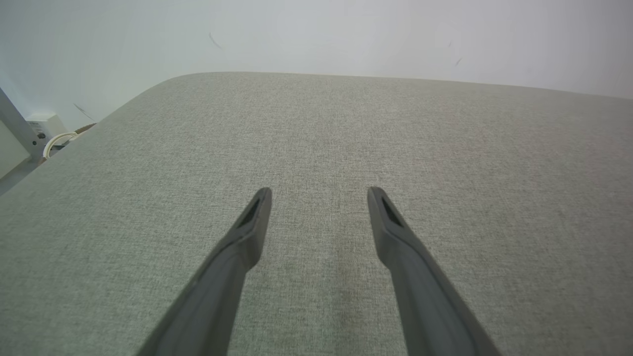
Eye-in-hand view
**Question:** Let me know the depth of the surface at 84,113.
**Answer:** 635 millimetres

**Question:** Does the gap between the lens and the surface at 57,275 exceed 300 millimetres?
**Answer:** No

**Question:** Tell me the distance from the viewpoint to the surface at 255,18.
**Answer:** 506 millimetres

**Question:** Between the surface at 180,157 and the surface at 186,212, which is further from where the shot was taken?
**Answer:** The surface at 180,157

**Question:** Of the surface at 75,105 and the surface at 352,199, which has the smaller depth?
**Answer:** The surface at 352,199

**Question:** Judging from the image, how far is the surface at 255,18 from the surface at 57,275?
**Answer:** 563 millimetres

